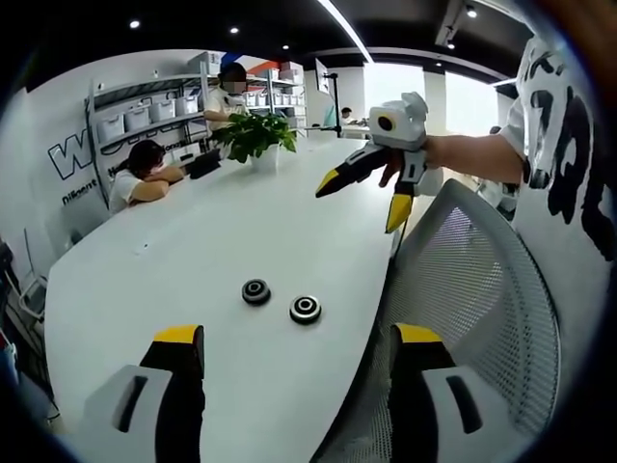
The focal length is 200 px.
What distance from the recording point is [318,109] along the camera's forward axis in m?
4.651

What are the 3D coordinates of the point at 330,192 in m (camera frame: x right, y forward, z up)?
(0.035, 0.295, 0.064)

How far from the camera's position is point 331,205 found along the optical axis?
0.567 meters

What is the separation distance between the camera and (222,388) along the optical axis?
0.184 m

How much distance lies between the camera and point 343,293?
0.309 metres

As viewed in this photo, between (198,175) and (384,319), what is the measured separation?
1.120 metres

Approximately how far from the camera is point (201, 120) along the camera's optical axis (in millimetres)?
2405

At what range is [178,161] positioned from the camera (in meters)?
2.047

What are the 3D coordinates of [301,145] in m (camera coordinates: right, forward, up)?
(-0.041, 1.525, 0.724)

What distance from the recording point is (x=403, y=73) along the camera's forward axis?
11.411 feet

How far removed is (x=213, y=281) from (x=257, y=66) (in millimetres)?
4643

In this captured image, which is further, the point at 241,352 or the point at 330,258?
the point at 330,258

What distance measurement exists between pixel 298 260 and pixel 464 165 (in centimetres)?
35.5

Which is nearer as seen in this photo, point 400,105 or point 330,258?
point 400,105

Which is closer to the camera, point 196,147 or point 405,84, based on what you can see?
point 196,147

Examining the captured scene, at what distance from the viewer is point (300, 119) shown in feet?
13.388

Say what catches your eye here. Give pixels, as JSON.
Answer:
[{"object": "mesh chair", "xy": [472, 319]}]

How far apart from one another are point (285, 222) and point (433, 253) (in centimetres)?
34.6
